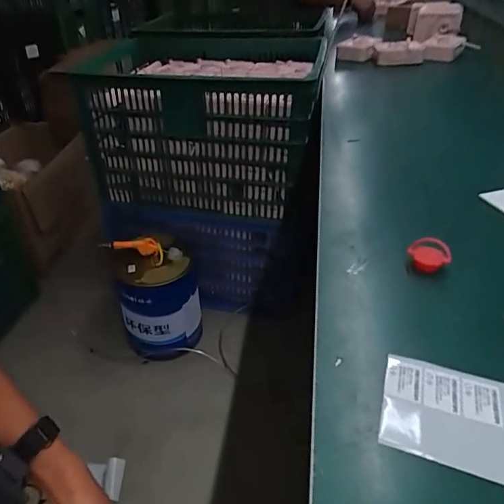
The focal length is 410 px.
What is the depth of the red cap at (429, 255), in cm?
49.5
